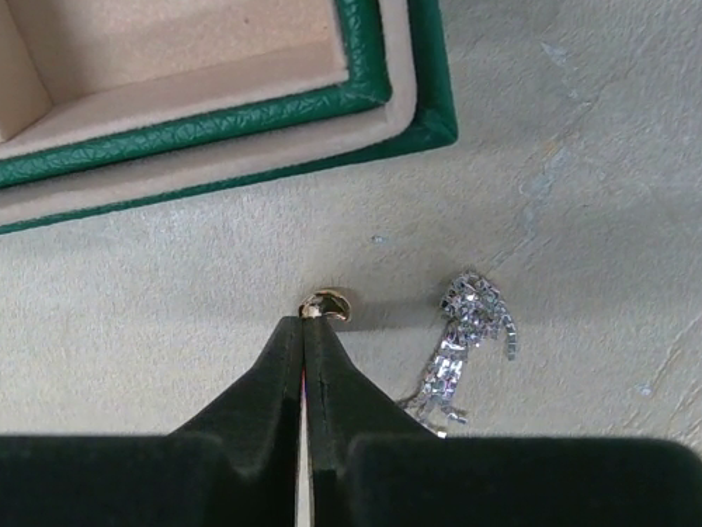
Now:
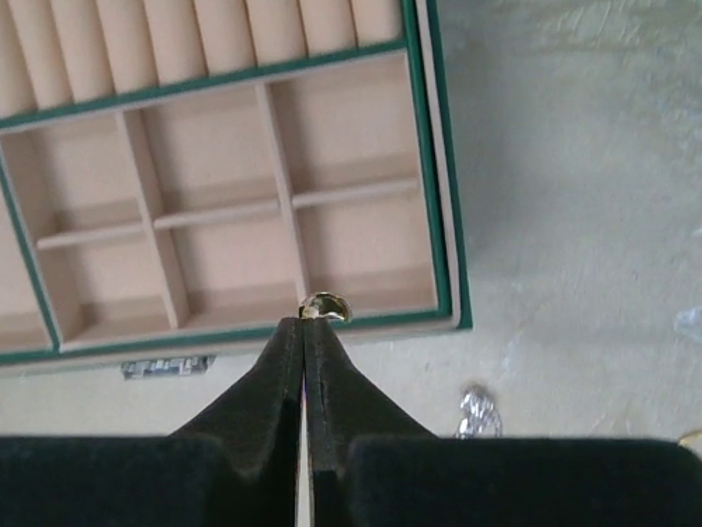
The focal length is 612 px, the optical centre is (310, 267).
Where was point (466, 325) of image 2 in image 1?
[438, 137]
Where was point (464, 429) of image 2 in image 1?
[448, 342]
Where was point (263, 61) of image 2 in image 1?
out of view
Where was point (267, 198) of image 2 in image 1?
out of view
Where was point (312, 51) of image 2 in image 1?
out of view
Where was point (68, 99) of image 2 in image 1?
out of view
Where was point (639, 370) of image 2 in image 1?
out of view
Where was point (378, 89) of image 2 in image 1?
out of view
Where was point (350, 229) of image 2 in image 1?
out of view
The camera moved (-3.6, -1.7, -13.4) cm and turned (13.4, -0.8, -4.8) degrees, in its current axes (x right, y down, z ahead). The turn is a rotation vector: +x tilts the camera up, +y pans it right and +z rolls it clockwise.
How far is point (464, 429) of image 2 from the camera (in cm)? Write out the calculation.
Same point in image 1: (448, 342)
Lens distortion: small
Without the rotation = (448, 342) rotated by (-13.4, 0.8, 4.8) degrees = (452, 508)
Parallax in y = 508 − 429 = 79 px
Pixels from centre = 508 − 267 = 241 px
Depth = (focal length × move down − pixels from centre × move ahead) ÷ parallax = (612 × (-1.7) − 241 × (-13.4)) ÷ 79 = (-1040.4 − (-3229.4)) ÷ 79 = 2189 ÷ 79 = 27.7 cm
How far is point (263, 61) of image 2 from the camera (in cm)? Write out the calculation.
Same point in image 1: out of view, so can't triangulate
Depth ≈ 19.1 cm
